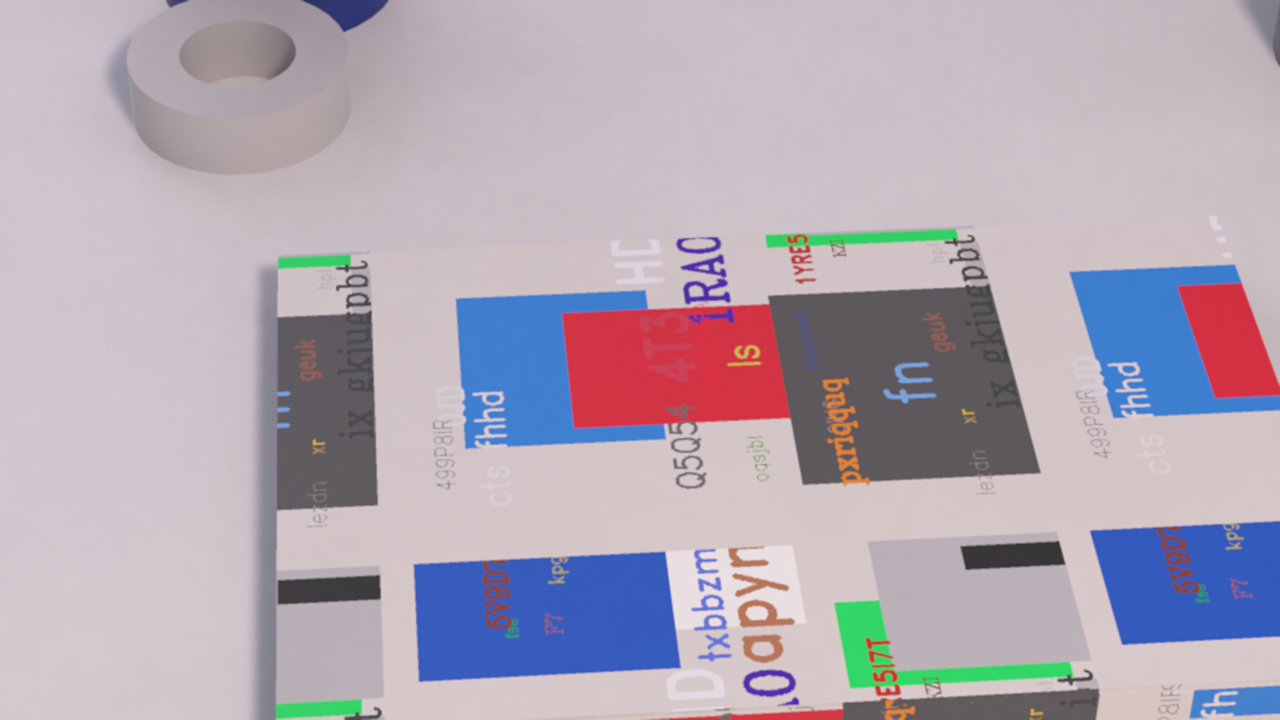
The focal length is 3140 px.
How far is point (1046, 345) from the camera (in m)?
0.777
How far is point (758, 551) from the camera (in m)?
0.720
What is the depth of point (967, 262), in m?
0.802
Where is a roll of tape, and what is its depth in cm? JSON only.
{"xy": [242, 114], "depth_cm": 84.1}
